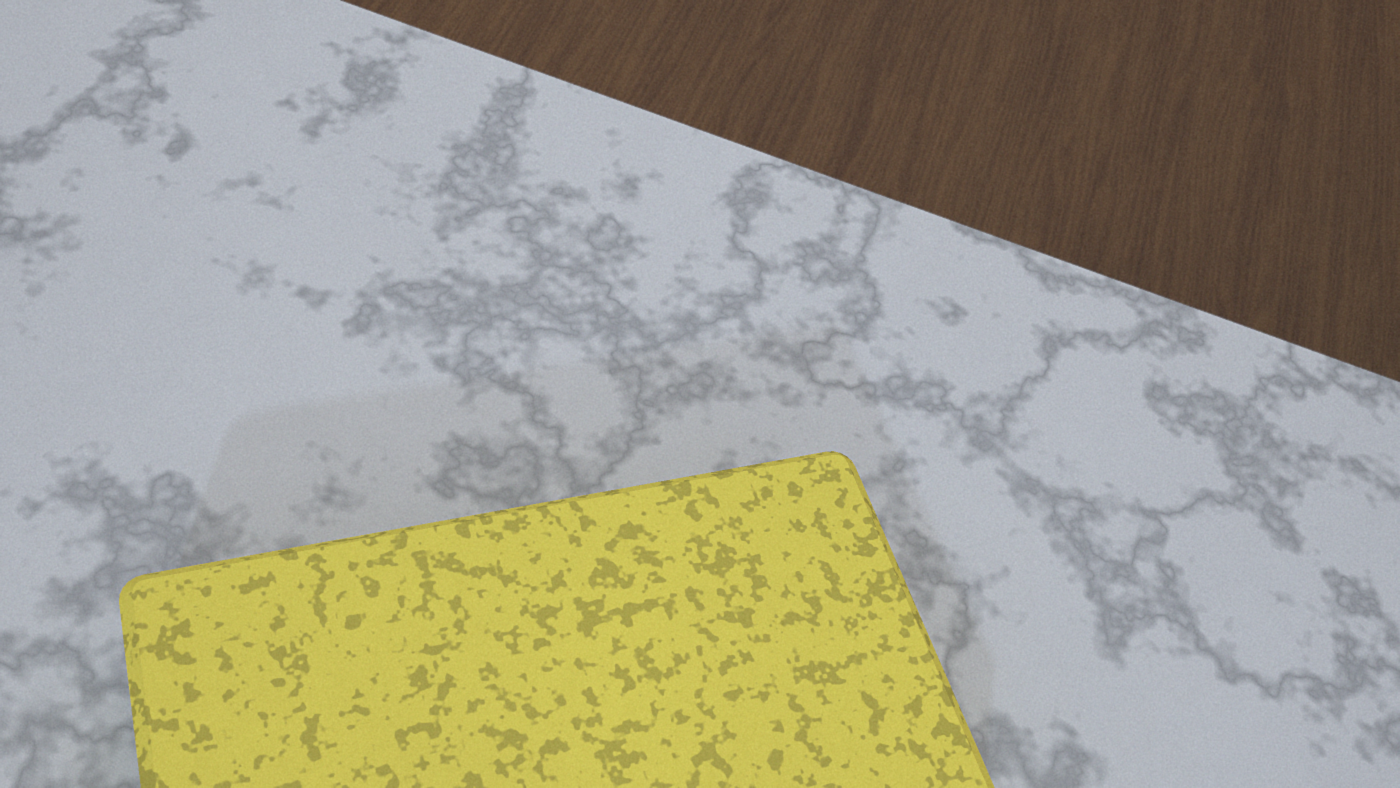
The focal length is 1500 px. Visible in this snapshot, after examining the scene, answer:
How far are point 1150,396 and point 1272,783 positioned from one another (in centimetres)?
7.8

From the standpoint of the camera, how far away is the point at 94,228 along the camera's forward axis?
10.71 inches

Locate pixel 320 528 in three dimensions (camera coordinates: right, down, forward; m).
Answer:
(-0.062, 0.022, 0.244)

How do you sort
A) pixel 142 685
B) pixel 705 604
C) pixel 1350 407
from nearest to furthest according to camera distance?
pixel 142 685 < pixel 705 604 < pixel 1350 407

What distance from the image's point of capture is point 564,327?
27.7cm

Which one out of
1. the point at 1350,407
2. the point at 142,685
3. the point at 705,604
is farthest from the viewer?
the point at 1350,407

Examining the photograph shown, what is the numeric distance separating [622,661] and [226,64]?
161 millimetres

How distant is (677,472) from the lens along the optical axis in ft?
0.862

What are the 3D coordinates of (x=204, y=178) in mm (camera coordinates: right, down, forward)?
(-93, -41, 283)

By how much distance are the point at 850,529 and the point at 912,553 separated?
0.111 ft

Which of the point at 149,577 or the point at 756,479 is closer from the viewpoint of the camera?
the point at 149,577

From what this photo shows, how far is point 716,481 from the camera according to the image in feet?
0.761

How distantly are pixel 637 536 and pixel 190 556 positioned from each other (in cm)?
7.3

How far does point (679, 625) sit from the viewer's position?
0.710ft

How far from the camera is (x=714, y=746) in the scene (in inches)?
8.12

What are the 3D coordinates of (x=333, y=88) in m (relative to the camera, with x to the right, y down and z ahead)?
(-0.074, -0.062, 0.303)

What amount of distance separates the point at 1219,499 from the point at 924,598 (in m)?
0.065

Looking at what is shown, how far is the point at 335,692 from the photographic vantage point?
0.661ft

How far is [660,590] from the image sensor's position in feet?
0.719

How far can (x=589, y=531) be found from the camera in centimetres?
22.3

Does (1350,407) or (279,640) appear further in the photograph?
(1350,407)

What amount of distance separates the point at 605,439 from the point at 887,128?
122.5cm
